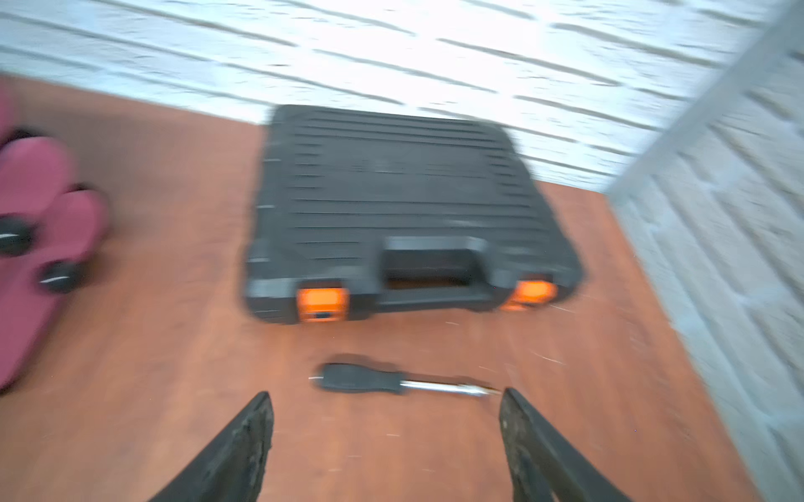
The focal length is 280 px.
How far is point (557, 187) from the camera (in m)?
0.532
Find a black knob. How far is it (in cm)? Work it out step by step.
Position in the image: (60, 277)
Edge pixels: (60, 261), (60, 293)
Apparent size = 293 - 261 = 32 px
Actual size: about 2.8 cm
Distance from the camera = focal length * actual size / apparent size = 280 * 2.8 / 32 = 24.5 cm
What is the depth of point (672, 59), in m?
0.383
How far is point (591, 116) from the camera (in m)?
0.446
